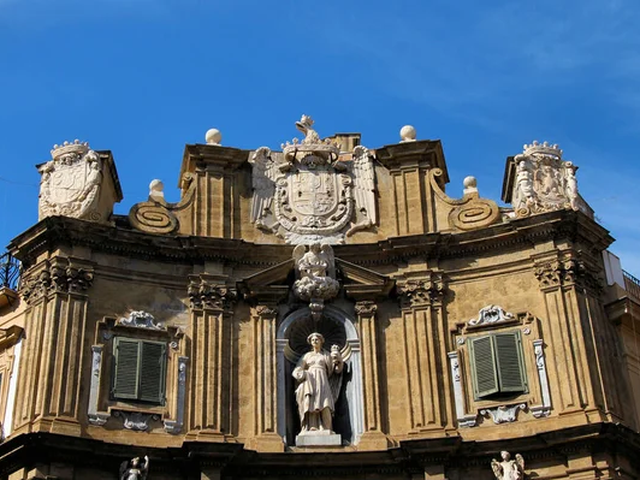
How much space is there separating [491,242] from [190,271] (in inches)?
236

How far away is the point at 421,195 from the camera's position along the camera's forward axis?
2425cm

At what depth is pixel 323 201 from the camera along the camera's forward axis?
24283mm

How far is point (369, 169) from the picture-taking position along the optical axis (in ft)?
81.1

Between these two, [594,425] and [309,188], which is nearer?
[594,425]

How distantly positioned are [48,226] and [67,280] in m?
1.12

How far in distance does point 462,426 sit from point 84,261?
7.78 meters

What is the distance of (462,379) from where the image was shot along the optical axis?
22.2m

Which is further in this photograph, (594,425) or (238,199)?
(238,199)

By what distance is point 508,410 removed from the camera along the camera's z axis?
21670mm

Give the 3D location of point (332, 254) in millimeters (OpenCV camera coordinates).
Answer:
(252, 288, 23378)

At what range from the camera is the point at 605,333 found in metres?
22.5

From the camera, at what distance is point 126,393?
21.5 m

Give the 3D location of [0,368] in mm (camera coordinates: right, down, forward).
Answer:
(-6133, 2472, 22450)

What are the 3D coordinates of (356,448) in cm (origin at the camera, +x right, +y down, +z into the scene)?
(68, 384, 2162)

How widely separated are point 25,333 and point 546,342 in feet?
32.3

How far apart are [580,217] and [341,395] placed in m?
5.81

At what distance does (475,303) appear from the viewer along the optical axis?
2293 cm

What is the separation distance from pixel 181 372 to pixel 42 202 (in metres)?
4.50

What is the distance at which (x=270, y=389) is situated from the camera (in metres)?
22.1
